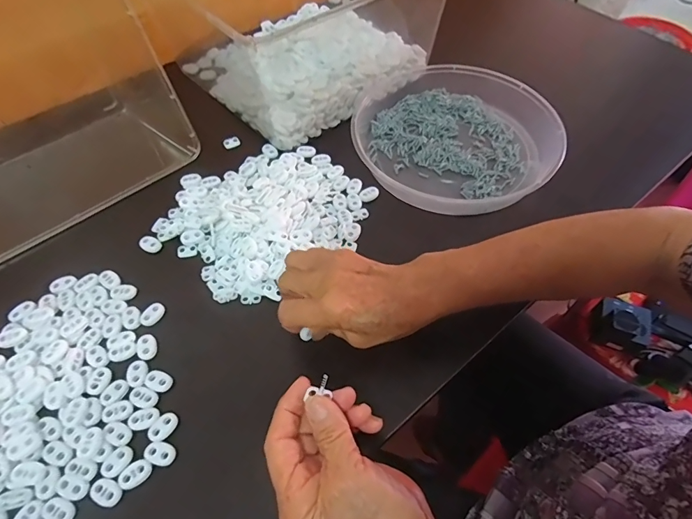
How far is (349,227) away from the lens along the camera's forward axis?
1.368ft

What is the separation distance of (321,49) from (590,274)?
1.333ft

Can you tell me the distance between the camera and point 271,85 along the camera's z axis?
500mm

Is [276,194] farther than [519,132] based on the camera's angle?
No

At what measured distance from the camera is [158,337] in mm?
361

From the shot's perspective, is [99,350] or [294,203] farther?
[294,203]

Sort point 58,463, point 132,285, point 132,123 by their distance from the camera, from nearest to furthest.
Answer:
point 58,463 → point 132,285 → point 132,123

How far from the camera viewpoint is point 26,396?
32.5cm

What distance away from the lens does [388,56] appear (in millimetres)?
509

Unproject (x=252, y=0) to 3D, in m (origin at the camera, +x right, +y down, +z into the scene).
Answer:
(-0.151, -0.423, 0.692)

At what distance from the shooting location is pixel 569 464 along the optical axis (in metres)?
0.330

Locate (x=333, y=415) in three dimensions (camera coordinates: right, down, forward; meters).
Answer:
(-0.007, 0.101, 0.257)

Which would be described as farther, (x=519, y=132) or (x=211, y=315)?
(x=519, y=132)

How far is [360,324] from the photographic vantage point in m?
0.288

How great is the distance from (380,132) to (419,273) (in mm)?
265

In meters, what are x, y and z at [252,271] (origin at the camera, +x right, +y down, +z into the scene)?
(-0.085, 0.011, 0.380)

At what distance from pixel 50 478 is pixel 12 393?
0.250 ft

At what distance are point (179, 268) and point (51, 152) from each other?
26.4cm

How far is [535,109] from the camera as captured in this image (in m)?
0.481

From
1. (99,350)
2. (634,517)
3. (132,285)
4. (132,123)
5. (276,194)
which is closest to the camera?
(634,517)

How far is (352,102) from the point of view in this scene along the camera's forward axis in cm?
51.4

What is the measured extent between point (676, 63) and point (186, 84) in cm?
73.7

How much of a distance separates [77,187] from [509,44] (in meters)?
0.771
